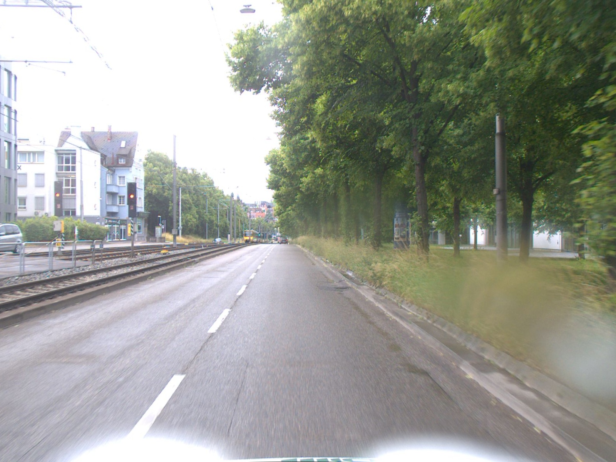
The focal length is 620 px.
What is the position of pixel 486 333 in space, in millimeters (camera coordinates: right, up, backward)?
(2217, -1215, -7774)

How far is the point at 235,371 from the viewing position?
6985 mm

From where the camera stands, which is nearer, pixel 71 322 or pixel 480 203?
pixel 71 322

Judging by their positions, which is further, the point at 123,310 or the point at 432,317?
the point at 123,310

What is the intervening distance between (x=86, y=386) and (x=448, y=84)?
35.0 feet

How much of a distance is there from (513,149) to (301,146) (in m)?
9.77

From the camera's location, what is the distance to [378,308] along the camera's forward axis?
1347cm

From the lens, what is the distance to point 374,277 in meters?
15.9

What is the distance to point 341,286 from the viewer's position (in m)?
19.5

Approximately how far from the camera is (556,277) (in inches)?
280

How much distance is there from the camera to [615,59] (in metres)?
6.27

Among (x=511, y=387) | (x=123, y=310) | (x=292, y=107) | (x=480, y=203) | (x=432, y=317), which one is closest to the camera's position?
(x=511, y=387)

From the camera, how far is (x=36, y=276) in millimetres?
18617

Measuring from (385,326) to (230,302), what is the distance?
4.30m

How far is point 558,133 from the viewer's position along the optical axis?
16234 millimetres

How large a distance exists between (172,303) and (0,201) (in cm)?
5611

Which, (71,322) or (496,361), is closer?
(496,361)

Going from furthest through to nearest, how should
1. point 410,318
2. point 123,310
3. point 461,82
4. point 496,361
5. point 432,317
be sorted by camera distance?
1. point 461,82
2. point 123,310
3. point 410,318
4. point 432,317
5. point 496,361

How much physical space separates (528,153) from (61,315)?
58.8 feet

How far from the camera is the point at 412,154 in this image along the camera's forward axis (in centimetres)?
2028

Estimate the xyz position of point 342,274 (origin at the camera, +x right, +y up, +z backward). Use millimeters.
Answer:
(1269, -1541, -23291)

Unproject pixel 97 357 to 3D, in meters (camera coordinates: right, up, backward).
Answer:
(-2.60, -1.50, -7.68)

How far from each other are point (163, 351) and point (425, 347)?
363 cm
